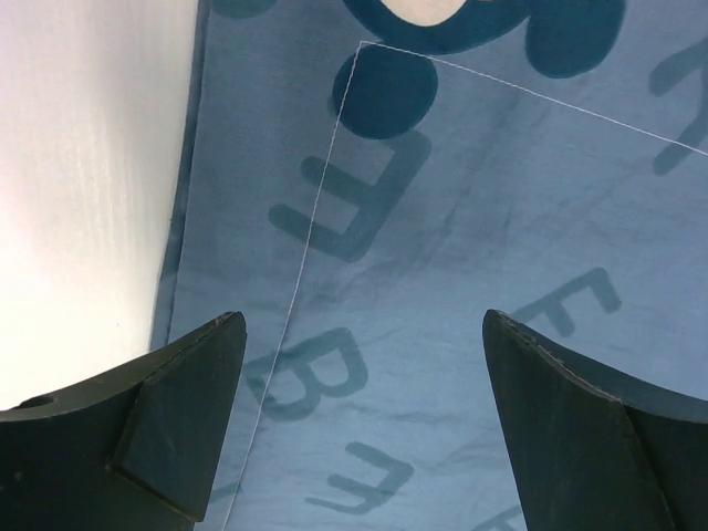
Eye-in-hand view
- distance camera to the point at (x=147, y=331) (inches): 7.3
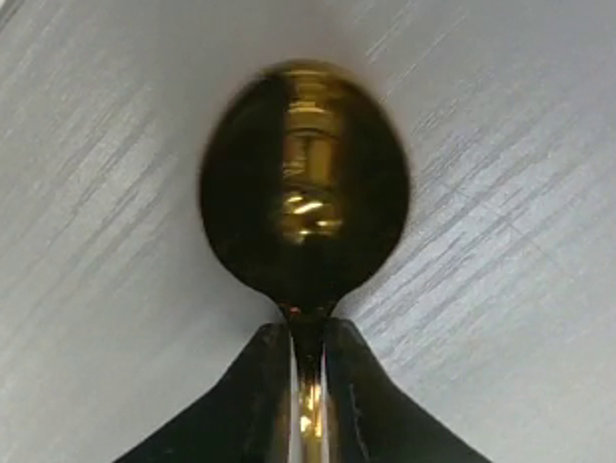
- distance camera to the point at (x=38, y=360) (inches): 5.8
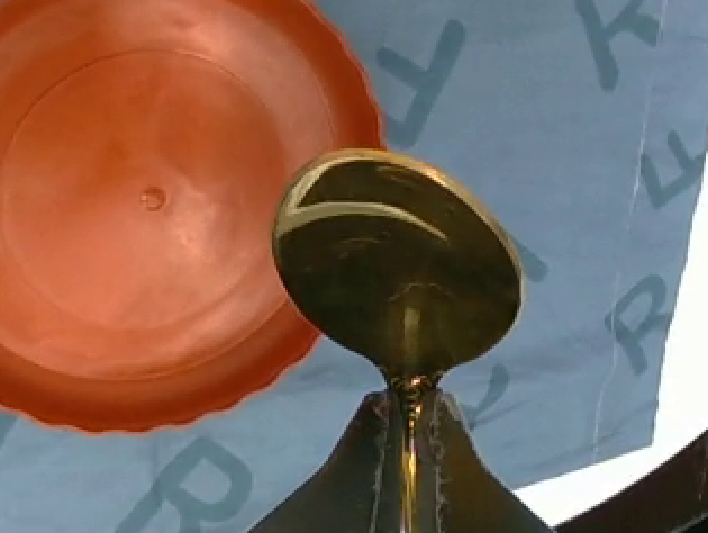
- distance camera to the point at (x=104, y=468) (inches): 14.0
